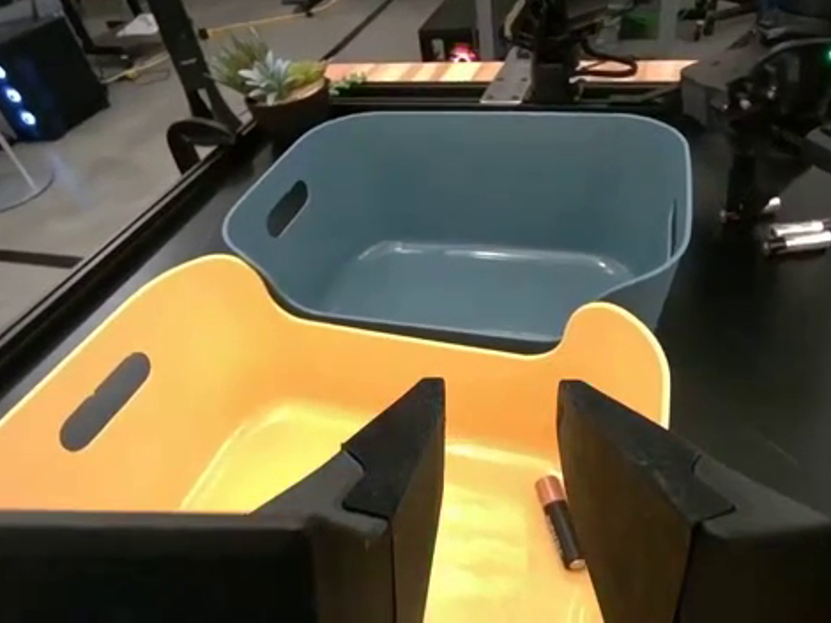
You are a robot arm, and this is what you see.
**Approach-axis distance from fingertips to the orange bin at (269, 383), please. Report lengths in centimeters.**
25.5 centimeters.

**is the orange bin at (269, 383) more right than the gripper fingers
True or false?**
False.

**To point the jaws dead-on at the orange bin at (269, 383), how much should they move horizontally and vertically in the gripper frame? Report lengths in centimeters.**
13.4 centimeters to the left / 12.5 centimeters down.

